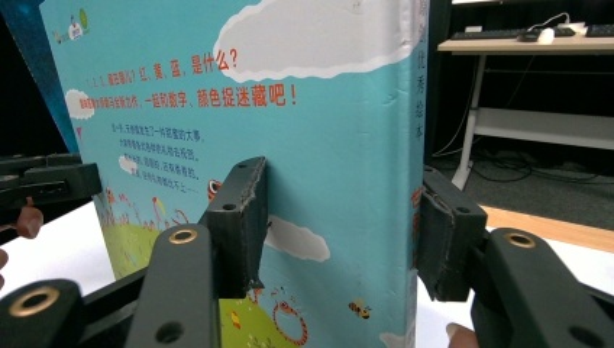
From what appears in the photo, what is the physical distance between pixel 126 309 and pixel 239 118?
0.066 meters

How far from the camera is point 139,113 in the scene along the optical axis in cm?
17.6

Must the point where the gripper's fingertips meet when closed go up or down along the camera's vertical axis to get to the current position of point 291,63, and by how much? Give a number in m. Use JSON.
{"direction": "up", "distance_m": 0.039}

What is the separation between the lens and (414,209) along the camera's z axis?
8.3cm

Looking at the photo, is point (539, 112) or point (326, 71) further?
point (539, 112)

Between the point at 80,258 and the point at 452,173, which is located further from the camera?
the point at 452,173

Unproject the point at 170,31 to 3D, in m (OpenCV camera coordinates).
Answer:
(-0.055, -0.058, 0.126)

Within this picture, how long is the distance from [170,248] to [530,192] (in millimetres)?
1961

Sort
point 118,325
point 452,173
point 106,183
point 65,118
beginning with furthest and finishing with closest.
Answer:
point 452,173
point 65,118
point 106,183
point 118,325

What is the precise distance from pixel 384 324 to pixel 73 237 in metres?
0.526

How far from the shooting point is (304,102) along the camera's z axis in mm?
86

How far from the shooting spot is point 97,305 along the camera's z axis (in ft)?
0.209

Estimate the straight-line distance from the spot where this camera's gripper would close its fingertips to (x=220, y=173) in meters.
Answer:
0.049

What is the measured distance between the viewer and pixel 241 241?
2.90 inches

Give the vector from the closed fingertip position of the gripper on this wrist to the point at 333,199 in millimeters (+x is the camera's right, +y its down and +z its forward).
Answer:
(-1, -1, -24)

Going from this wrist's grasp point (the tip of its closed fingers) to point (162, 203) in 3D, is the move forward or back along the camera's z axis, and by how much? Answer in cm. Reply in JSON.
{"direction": "forward", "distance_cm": 7.2}

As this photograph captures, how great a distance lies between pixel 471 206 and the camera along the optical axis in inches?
3.06

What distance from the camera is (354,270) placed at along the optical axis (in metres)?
0.089

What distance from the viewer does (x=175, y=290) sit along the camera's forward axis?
2.18 inches

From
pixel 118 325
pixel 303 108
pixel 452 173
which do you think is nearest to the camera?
pixel 118 325

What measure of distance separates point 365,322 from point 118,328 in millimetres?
63

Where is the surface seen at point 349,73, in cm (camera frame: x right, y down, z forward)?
(1.1, -2.4, 7.5)

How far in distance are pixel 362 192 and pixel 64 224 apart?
58.1 cm

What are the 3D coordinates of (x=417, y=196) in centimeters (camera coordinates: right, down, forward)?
(3.0, 0.6, 8.4)

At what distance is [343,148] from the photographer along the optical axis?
0.082 meters

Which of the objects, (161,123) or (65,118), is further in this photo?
(65,118)

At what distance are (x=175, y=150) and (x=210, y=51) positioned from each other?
0.070 metres
